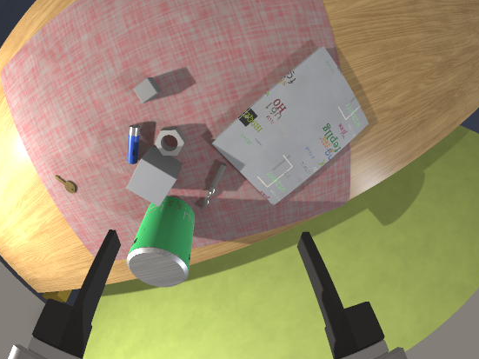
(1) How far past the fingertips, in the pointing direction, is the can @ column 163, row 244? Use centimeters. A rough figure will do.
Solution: 7 centimeters along the approach axis.
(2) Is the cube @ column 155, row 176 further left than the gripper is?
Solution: yes
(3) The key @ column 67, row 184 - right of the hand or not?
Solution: no
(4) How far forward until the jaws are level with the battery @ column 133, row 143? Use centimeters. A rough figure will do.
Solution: That'd be 16 centimeters.
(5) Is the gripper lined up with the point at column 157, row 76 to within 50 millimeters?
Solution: no
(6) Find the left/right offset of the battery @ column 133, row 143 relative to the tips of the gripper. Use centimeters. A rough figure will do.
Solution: About 10 centimeters left, I think.
